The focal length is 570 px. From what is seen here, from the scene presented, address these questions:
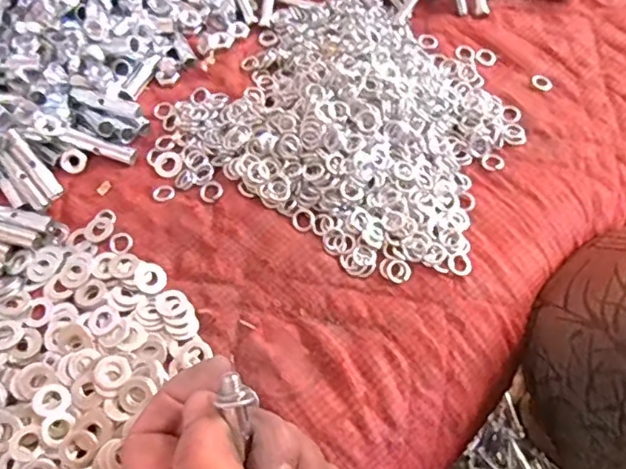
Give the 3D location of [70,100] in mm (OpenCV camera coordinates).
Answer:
(-142, -79, 332)

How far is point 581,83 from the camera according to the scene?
1.144 feet

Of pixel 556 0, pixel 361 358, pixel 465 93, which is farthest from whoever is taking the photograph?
pixel 556 0

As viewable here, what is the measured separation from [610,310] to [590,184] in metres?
0.082

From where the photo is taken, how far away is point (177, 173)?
321 millimetres

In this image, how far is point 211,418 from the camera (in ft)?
0.683

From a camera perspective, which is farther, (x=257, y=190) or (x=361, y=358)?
(x=257, y=190)

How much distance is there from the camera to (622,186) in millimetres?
322

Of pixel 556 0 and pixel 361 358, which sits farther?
pixel 556 0

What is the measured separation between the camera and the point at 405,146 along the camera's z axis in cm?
31.6

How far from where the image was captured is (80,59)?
13.10 inches

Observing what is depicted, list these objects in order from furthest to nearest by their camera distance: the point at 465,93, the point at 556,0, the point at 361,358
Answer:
the point at 556,0 > the point at 465,93 > the point at 361,358

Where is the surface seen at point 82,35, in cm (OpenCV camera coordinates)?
(-13.5, -11.7, 33.2)

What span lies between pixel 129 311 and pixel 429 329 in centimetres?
15.0

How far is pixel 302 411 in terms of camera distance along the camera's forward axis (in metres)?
0.267

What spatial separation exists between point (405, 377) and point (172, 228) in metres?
0.143

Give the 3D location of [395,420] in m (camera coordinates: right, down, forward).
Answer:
(0.039, 0.089, 0.270)

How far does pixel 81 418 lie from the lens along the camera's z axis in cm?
25.9

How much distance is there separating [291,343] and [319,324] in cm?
1.7

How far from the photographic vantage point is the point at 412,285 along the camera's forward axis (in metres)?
0.289

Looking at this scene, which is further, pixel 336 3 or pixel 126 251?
pixel 336 3

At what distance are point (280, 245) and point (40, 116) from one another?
0.516 ft

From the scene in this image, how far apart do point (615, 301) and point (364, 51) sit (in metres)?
0.192
